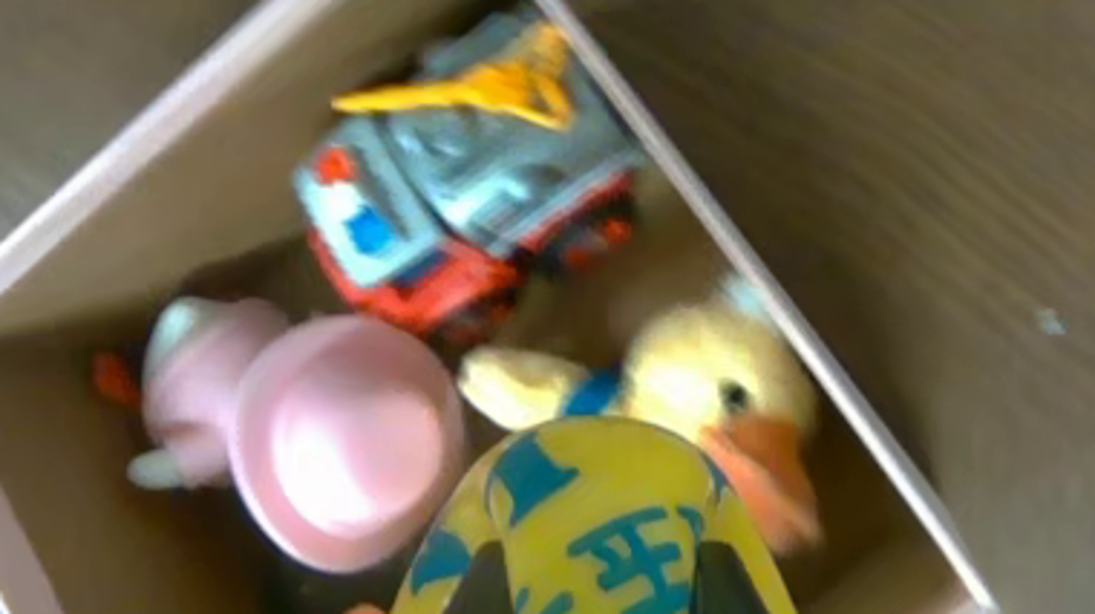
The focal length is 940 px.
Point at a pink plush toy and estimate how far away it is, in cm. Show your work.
Pixel: (309, 410)
Endpoints: (282, 548), (319, 318)
Size in the image = sqrt((319 - 282)^2 + (548 - 318)^2) = 233 px
Real size: about 5.9 cm
Depth = focal length * real size / size in the image = 940 * 5.9 / 233 = 23.8 cm
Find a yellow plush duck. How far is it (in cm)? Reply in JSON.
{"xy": [707, 381], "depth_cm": 23.0}
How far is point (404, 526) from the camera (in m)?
0.249
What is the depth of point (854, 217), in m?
0.274
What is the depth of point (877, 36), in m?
0.277
